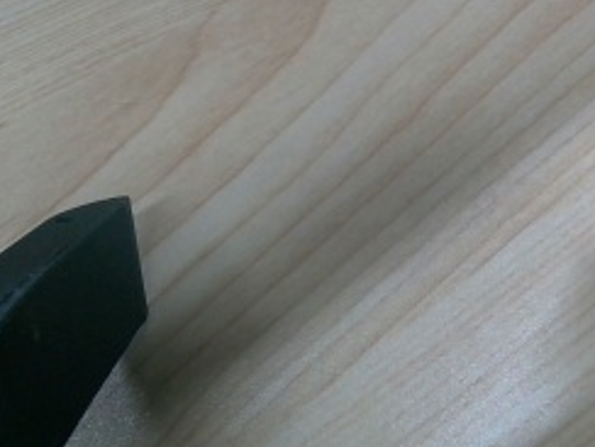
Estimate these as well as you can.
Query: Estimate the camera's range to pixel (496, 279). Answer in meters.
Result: It's about 0.081 m away.
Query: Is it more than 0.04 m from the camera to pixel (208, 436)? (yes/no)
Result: Yes.
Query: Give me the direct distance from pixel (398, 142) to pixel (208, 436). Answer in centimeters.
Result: Best guess: 5.5 cm.
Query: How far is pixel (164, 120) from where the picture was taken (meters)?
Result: About 0.097 m.
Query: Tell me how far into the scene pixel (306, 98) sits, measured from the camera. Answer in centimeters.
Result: I'd say 9.6 cm.
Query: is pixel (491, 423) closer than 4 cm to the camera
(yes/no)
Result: No.
